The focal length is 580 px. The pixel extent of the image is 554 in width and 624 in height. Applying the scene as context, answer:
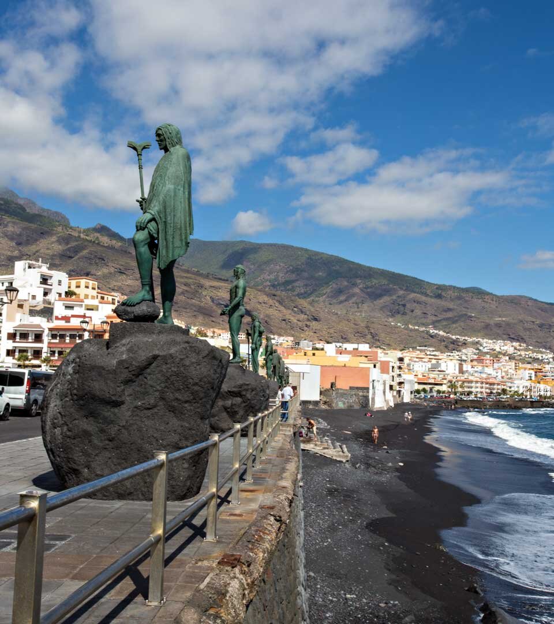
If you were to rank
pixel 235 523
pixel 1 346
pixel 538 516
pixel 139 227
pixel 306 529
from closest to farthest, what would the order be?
pixel 235 523
pixel 139 227
pixel 306 529
pixel 538 516
pixel 1 346

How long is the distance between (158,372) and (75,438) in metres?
0.90

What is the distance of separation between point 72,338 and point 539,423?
2059 inches

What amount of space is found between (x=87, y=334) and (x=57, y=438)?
49.2 meters

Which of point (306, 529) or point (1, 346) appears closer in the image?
point (306, 529)

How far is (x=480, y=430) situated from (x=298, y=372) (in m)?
19.2

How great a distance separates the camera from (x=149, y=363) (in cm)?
498

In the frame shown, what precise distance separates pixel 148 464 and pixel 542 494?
19671mm

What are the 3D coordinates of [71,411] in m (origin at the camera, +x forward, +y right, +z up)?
(4.94, -1.76, -0.85)

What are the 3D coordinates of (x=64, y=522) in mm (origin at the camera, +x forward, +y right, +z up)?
(4043, -1486, -1473)

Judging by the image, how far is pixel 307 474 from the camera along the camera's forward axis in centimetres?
1878

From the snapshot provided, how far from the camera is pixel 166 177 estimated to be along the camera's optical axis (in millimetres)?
6348

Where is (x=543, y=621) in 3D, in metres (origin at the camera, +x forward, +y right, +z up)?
(8.40, 3.88, -4.50)

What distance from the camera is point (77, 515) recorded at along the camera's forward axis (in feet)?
14.0

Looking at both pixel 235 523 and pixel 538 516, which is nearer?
pixel 235 523

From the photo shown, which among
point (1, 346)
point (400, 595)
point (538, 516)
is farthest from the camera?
point (1, 346)

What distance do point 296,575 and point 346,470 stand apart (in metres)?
15.3

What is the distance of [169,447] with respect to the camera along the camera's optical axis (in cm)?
494

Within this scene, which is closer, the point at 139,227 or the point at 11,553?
the point at 11,553

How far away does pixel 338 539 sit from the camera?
11.8 meters

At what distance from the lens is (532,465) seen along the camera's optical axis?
1081 inches

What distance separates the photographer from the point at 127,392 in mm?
4934

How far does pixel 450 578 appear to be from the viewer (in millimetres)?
9977
